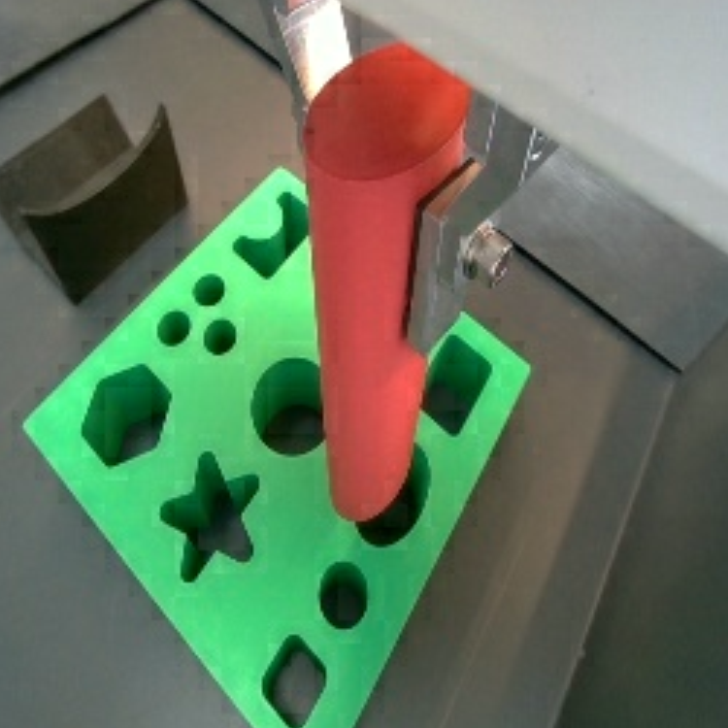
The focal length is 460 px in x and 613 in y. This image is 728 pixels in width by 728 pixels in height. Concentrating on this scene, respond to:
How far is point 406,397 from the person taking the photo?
0.19 meters

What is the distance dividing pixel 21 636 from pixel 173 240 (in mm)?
245

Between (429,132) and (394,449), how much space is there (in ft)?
0.36

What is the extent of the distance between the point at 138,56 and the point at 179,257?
0.23m

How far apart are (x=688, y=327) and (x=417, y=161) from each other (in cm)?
35.0

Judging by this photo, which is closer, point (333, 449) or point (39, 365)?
point (333, 449)

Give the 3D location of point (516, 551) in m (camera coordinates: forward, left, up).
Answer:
(0.309, -0.103, -0.095)

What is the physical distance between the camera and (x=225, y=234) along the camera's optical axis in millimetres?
337

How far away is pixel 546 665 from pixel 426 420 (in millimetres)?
135

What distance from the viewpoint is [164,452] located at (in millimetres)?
266

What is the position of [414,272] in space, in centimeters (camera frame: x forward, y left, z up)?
(14.5, -1.6, 2.2)

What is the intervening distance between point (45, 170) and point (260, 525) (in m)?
0.32

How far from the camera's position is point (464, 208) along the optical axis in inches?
4.73

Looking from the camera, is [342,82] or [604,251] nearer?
[342,82]

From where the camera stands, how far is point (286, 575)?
24.4 centimetres

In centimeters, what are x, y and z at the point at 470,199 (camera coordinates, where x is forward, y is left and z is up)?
(11.9, -2.7, 3.2)

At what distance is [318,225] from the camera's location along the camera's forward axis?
138mm

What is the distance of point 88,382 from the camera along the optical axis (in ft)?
0.92

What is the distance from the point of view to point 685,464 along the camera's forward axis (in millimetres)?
308

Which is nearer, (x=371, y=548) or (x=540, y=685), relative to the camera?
(x=371, y=548)

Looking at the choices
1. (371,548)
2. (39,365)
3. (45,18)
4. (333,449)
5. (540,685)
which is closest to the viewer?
(333,449)

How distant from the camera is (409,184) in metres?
0.12

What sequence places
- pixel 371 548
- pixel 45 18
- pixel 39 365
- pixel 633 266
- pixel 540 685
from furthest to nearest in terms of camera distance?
pixel 45 18, pixel 633 266, pixel 39 365, pixel 540 685, pixel 371 548
